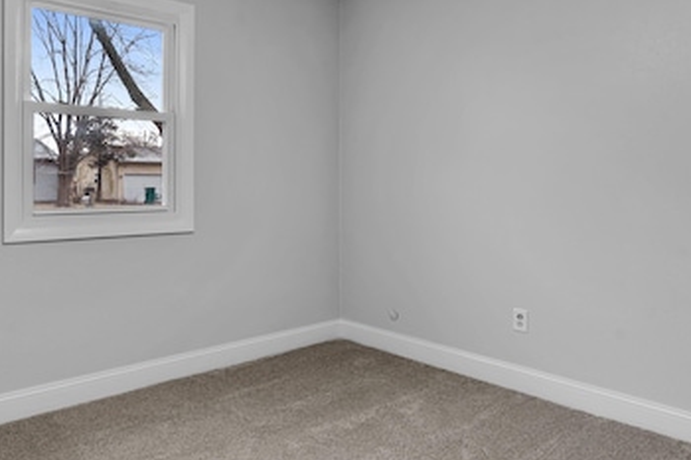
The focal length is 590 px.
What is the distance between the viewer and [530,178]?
11.1ft

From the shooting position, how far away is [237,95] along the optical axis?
3526 millimetres

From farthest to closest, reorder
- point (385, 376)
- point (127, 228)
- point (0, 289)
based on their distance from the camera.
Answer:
point (385, 376) > point (127, 228) > point (0, 289)

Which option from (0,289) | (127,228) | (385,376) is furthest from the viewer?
(385,376)

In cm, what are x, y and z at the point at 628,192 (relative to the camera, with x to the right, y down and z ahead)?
(130, -19, 308)

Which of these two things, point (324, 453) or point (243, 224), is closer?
point (324, 453)

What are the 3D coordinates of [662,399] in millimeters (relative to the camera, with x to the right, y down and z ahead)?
(1388, 749, 3060)

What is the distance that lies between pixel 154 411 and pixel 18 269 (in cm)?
96

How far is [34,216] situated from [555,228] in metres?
2.66

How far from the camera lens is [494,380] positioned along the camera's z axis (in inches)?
141

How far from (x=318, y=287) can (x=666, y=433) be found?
203cm

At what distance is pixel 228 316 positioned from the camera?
141 inches

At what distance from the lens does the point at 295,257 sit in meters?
3.99

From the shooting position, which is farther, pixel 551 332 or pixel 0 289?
pixel 551 332

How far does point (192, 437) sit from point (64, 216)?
1.23m

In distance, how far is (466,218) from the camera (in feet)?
12.0

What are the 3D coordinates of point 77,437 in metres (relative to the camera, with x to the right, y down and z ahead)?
(-1.19, 0.92, 2.52)

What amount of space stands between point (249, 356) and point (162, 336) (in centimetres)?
65

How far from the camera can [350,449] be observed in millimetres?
2645

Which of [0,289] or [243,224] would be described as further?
[243,224]

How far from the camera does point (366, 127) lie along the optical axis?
13.4 feet

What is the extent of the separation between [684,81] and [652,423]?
1.54 metres

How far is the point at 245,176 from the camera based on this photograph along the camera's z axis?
363 cm
